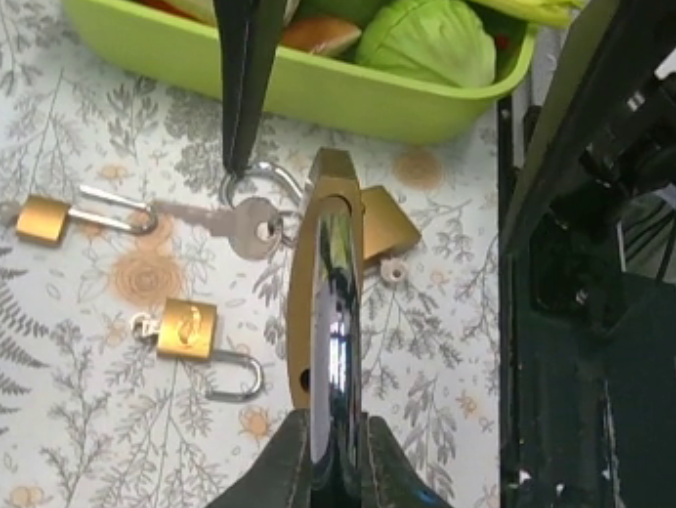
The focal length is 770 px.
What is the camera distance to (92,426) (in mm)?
426

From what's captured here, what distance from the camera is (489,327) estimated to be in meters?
0.52

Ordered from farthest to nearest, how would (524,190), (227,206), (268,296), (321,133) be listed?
(321,133) → (227,206) → (268,296) → (524,190)

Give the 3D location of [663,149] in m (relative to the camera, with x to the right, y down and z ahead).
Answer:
(0.202, -0.064, 0.480)

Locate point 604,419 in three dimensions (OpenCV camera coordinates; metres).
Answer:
(0.176, 0.109, 0.496)

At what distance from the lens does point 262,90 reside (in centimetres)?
23.3

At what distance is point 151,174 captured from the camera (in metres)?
0.54

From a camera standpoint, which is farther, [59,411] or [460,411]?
[460,411]

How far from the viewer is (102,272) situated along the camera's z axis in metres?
0.48

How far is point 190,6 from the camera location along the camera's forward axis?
0.54m

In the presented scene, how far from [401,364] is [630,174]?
7.55 inches

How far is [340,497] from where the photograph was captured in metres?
0.11

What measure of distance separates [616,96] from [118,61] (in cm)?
44.6

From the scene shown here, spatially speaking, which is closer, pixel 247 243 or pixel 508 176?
pixel 247 243

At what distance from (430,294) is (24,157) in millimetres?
288

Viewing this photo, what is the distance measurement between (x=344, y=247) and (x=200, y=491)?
1.003 feet

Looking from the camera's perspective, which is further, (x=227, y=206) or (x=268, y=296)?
(x=227, y=206)

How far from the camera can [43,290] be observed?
0.47 m

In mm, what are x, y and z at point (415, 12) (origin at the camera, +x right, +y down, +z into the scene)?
(52, -161, 534)

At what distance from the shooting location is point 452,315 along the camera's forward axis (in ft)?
1.70

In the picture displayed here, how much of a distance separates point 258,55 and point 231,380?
275mm

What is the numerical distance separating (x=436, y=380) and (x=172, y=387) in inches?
6.51

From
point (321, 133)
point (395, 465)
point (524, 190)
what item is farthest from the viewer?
point (321, 133)
